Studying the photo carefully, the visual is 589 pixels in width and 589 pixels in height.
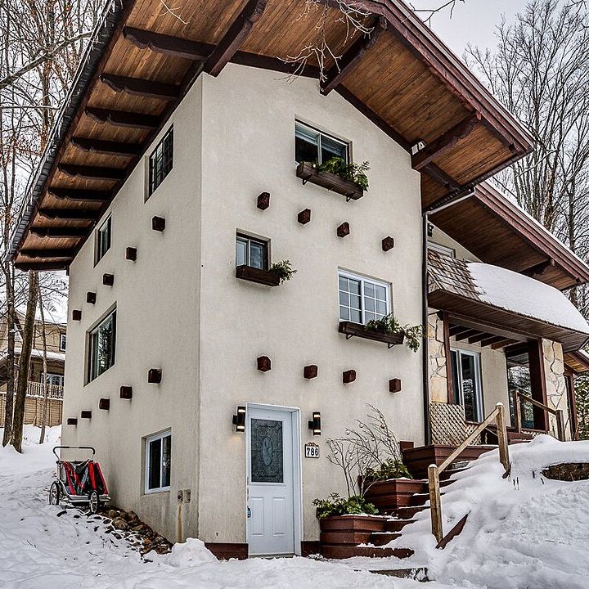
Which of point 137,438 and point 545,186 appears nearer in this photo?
point 137,438

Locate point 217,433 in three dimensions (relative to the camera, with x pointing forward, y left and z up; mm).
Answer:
(8375, 940, -1687)

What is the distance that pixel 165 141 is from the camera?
420 inches

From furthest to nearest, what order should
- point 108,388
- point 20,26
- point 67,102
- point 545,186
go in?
1. point 545,186
2. point 108,388
3. point 67,102
4. point 20,26

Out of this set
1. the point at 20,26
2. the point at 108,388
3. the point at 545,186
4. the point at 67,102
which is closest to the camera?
the point at 20,26

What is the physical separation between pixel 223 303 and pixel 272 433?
188cm

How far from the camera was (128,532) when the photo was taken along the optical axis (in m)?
9.05

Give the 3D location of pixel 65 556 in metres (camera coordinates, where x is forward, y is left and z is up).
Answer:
(7.91, 2.63, -3.01)

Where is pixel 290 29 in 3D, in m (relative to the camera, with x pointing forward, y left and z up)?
(9.80, 0.05, 3.77)

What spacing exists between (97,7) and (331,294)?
7401mm

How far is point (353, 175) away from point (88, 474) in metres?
6.11

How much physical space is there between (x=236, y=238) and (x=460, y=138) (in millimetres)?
4268

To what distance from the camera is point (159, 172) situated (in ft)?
35.7

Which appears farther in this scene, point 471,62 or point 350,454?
point 471,62

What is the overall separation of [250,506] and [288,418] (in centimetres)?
130

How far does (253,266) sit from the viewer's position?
9.62 metres

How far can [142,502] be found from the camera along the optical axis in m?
9.51

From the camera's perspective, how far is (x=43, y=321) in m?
24.4

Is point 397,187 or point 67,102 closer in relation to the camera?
point 67,102

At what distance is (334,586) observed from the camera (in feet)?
21.0

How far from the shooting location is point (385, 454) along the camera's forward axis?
10.2 meters

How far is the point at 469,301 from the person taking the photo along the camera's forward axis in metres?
11.9

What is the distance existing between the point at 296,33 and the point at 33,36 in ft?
11.8
